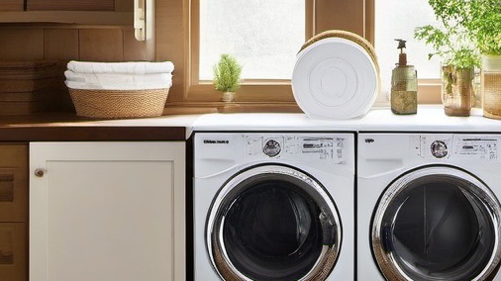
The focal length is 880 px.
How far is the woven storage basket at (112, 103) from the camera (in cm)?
351.2
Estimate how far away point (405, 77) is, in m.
3.502
